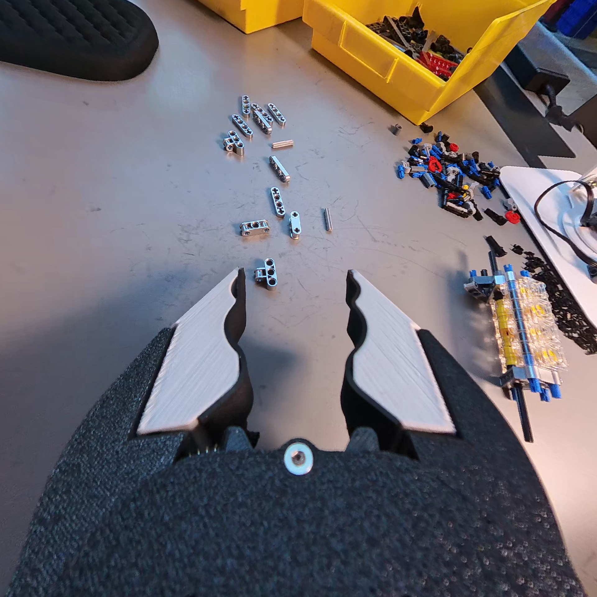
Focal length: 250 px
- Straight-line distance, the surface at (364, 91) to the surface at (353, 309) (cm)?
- 35.9 cm
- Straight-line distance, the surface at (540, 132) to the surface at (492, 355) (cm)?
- 40.9 cm
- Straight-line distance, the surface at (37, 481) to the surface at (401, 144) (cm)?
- 40.5 cm
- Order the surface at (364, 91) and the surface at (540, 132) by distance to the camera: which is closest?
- the surface at (364, 91)
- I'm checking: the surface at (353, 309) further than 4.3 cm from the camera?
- yes
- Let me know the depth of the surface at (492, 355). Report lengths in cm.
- 20.1 cm
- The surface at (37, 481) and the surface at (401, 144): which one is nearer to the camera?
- the surface at (37, 481)
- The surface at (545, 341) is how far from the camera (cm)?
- 16.3 cm
